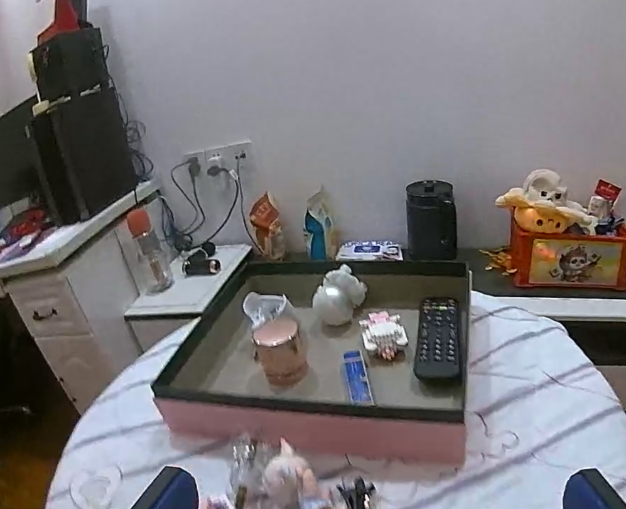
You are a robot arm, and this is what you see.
estimated depth of pixel (576, 502):
3.1 inches.
distance from camera to pixel (443, 311):
18.4 inches.
distance camera to pixel (10, 256):
44.9 inches.
depth at pixel (522, 147):
44.8 inches.
